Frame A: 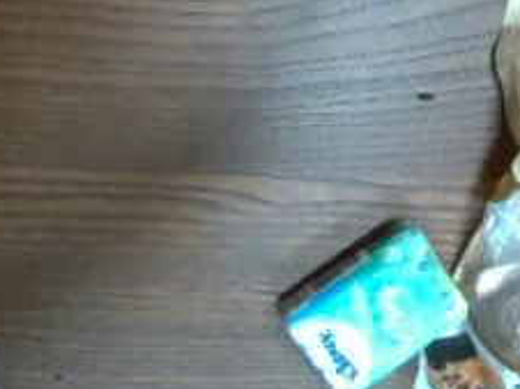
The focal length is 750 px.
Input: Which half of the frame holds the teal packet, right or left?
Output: right
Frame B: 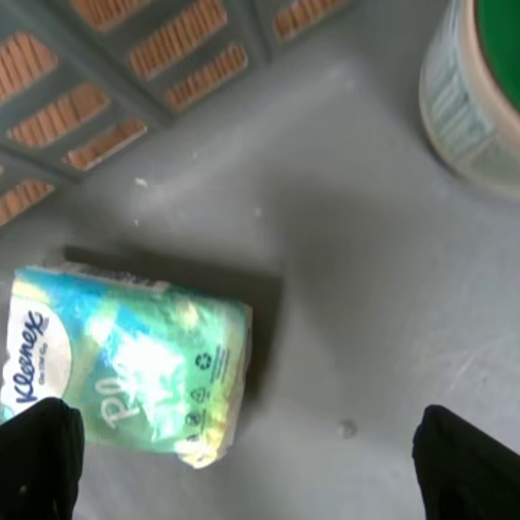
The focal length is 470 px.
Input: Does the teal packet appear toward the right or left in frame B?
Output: left
